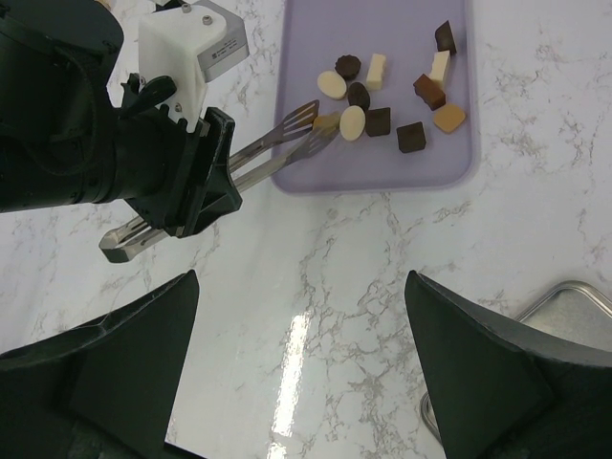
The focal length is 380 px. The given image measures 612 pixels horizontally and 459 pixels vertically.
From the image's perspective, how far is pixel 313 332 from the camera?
38.9 cm

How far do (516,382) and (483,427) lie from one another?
2.1 cm

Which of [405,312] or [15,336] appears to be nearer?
[405,312]

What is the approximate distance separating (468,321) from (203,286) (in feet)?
1.277

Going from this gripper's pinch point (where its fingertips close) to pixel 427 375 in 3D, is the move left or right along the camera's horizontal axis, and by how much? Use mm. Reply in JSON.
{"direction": "right", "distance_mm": 43}

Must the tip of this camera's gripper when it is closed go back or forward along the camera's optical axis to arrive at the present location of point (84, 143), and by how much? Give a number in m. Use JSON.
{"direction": "forward", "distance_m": 0.051}

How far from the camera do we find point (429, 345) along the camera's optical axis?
4.73 inches

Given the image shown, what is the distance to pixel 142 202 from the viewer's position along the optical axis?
27.7cm

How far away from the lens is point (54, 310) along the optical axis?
1.678 ft

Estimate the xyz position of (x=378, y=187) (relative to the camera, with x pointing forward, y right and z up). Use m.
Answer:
(0.400, 0.079, 0.045)

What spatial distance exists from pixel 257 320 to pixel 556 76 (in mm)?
398

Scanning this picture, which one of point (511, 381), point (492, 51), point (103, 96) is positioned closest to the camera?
point (511, 381)

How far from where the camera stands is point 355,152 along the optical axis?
0.418 metres

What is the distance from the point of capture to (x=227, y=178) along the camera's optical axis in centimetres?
30.7

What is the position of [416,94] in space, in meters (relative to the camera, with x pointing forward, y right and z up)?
(0.409, 0.123, 0.150)

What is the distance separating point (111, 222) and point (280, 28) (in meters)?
0.353

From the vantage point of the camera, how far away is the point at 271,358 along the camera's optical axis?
39.6cm

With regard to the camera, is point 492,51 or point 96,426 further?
point 492,51

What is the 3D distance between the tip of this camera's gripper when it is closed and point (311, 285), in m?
0.255

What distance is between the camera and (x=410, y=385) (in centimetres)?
34.7

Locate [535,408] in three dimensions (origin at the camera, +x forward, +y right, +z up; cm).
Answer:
(6.5, 4.1, -3.1)

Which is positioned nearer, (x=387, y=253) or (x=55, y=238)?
(x=387, y=253)

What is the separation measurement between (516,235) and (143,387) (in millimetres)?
348

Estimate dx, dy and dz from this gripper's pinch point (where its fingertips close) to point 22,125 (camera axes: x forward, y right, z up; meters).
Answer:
(0.014, -0.122, 0.067)

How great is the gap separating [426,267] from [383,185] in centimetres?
9.6

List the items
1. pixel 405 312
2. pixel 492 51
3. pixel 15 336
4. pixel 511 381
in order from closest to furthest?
pixel 511 381
pixel 405 312
pixel 492 51
pixel 15 336

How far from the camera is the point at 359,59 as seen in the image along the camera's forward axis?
0.427m
